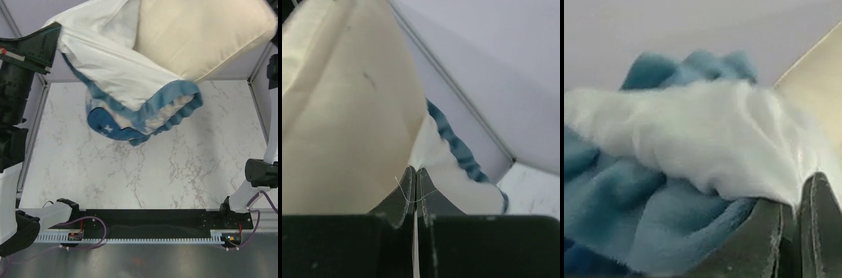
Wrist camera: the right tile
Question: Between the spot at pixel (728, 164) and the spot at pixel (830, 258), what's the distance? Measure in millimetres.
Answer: 65 millimetres

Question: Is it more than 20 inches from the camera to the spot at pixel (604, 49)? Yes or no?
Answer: yes

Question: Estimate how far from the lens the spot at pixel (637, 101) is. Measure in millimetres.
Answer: 171 millimetres

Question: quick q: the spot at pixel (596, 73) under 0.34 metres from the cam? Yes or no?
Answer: no

